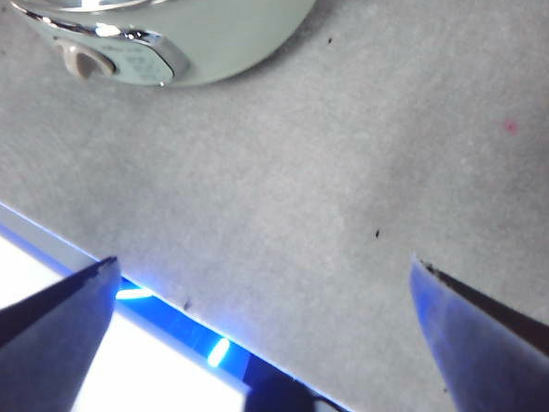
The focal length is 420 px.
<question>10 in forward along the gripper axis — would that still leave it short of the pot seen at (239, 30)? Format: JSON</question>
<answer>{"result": false}</answer>
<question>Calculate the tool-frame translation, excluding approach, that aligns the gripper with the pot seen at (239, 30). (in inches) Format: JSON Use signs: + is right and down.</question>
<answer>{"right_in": -0.9, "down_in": -2.7}</answer>
